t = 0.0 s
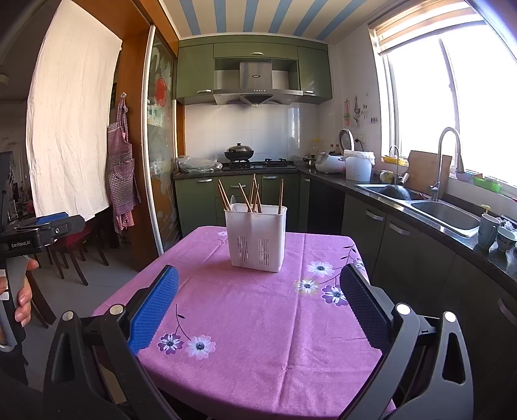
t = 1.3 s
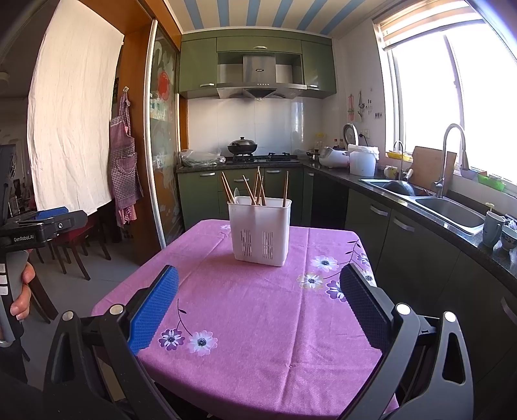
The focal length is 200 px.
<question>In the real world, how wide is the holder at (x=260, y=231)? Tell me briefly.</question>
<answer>Just about 5.4 inches.</answer>
